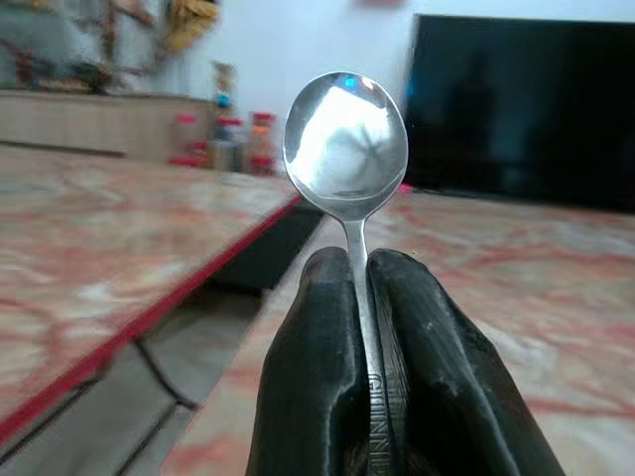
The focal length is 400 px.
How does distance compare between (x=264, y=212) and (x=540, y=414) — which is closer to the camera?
(x=540, y=414)

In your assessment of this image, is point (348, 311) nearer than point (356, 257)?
Yes

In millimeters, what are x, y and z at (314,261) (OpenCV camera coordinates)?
(-1, 6, 93)

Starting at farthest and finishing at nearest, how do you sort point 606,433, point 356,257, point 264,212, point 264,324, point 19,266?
point 264,212, point 19,266, point 264,324, point 606,433, point 356,257

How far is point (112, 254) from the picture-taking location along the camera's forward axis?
1.476 ft

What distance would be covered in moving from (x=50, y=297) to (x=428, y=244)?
0.462m

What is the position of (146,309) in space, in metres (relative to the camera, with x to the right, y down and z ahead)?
(-0.149, 0.066, 0.348)

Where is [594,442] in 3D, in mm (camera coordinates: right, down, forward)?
(170, 128, 248)

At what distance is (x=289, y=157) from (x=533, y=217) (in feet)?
2.846

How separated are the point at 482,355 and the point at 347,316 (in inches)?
0.86

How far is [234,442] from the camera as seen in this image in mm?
227

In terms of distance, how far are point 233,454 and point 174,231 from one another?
37.4 centimetres

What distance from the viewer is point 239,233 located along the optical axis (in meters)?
0.556

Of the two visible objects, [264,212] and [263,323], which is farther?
[264,212]

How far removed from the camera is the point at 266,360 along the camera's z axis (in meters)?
0.066

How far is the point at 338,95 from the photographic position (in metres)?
0.128

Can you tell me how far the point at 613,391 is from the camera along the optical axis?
29.9 cm

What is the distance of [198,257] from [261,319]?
0.147m

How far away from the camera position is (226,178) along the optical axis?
0.879m

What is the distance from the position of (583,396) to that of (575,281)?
0.840 ft

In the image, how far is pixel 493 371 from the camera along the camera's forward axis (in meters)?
0.061

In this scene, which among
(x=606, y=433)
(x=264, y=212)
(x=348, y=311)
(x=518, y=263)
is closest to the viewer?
(x=348, y=311)

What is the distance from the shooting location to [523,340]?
13.98 inches
